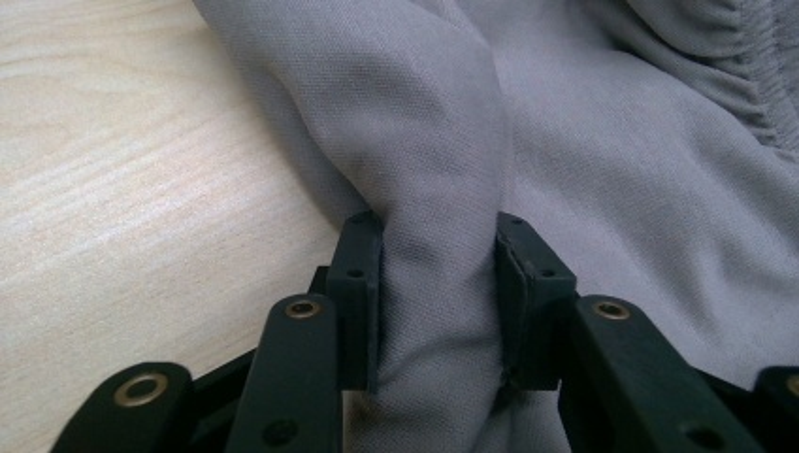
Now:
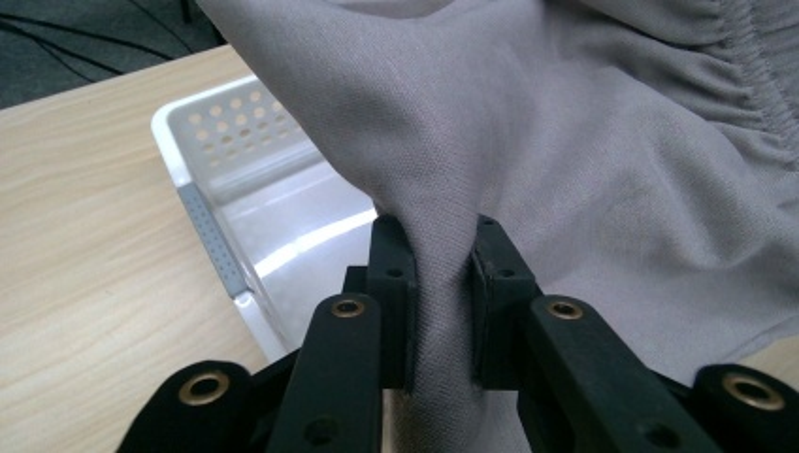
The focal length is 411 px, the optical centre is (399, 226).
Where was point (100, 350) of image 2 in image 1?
out of view
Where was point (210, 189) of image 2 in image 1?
out of view
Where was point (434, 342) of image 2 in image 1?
moved
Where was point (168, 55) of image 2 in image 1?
out of view
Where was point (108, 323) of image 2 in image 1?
out of view
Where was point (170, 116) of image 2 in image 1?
out of view
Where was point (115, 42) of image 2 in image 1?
out of view
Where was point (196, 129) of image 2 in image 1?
out of view
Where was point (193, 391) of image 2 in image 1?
on the gripper
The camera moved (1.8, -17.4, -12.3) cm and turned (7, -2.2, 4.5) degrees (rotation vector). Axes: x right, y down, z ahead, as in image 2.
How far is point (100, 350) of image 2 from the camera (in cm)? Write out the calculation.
In image 1: out of view, so can't triangulate
Depth ≈ 27.2 cm
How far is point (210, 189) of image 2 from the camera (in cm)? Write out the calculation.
In image 1: out of view, so can't triangulate
Depth ≈ 32.9 cm
